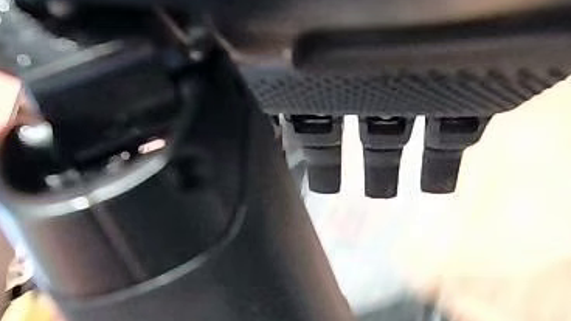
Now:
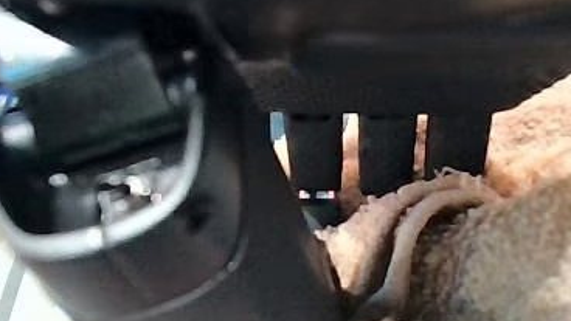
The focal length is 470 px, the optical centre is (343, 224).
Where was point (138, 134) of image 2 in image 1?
on the gripper
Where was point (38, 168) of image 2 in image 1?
on the gripper
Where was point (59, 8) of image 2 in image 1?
on the gripper
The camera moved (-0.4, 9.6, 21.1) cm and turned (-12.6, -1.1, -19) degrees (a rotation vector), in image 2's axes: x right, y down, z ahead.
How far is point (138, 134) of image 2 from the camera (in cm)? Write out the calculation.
Match in image 1: it moves with the camera, so can't triangulate
Estimated depth ≈ 5.8 cm
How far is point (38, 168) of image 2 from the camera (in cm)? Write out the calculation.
Match in image 1: it moves with the camera, so can't triangulate
Estimated depth ≈ 6.2 cm
